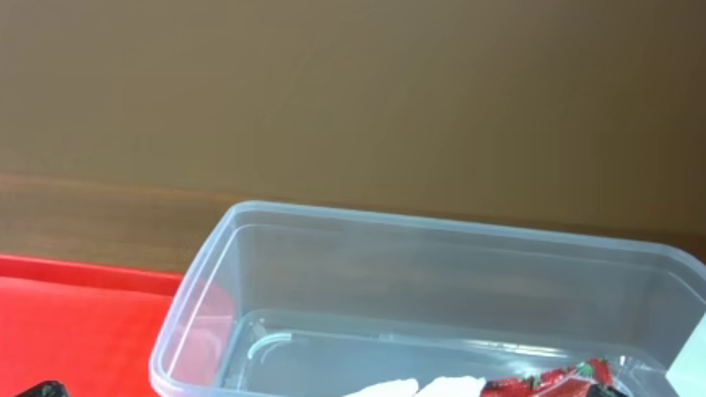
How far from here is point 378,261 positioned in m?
0.37

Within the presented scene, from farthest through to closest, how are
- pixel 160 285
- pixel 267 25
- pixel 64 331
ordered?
pixel 267 25
pixel 160 285
pixel 64 331

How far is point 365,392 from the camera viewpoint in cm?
29.2

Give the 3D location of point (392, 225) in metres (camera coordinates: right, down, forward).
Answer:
(0.027, 0.018, 0.361)

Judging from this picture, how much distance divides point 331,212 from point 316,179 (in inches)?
10.36

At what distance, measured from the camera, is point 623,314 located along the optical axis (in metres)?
0.38

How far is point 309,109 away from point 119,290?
0.28 meters

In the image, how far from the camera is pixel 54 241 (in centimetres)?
48.0

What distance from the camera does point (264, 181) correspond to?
2.036 feet

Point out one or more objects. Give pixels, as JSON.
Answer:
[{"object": "clear tub", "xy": [461, 290]}]

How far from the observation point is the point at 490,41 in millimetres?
568

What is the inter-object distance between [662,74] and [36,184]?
70.6cm

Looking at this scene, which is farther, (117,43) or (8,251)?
(117,43)

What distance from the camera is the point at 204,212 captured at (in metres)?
0.57

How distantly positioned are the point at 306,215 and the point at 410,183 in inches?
11.38

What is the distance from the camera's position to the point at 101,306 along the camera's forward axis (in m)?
0.39

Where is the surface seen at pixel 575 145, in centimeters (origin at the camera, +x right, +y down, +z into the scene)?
(25.2, -6.0, 61.6)

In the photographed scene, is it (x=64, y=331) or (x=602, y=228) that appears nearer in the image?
(x=64, y=331)
